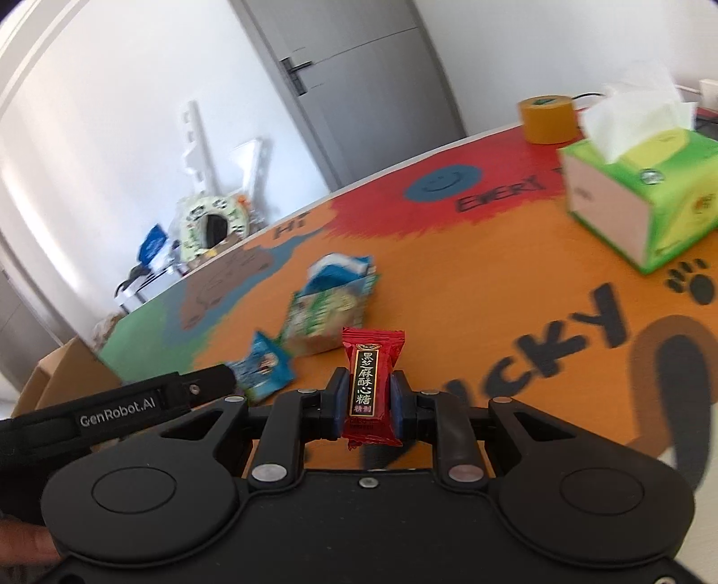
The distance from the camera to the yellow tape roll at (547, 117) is 32 cm.
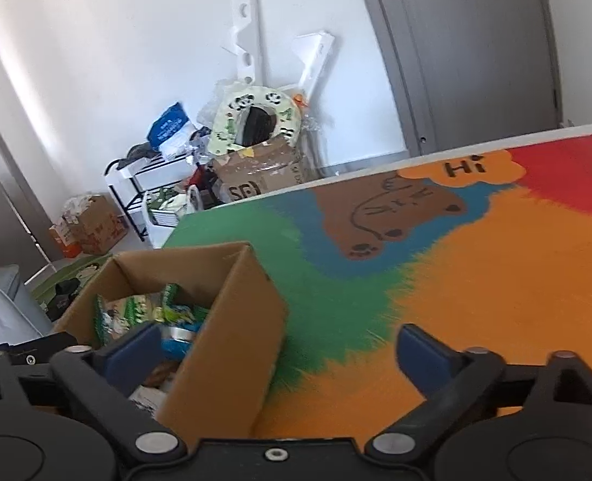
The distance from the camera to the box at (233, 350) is 25 cm.
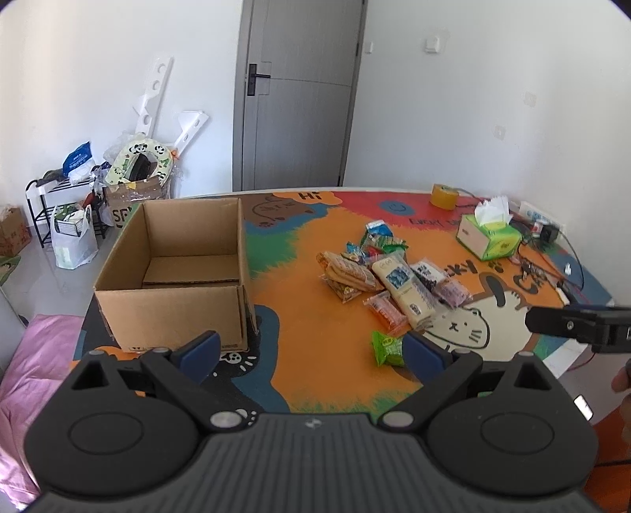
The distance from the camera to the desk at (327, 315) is 38 cm.
